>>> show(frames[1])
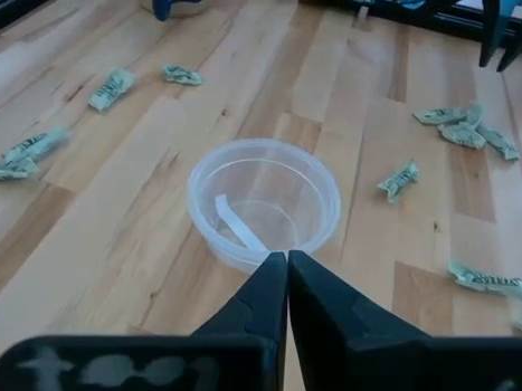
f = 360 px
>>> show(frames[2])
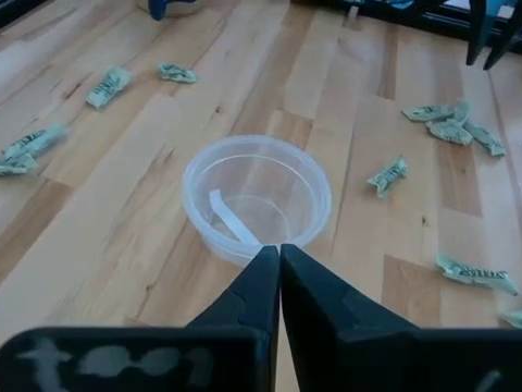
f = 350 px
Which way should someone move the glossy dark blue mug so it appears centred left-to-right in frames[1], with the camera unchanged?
Right
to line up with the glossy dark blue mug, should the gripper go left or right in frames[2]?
Left
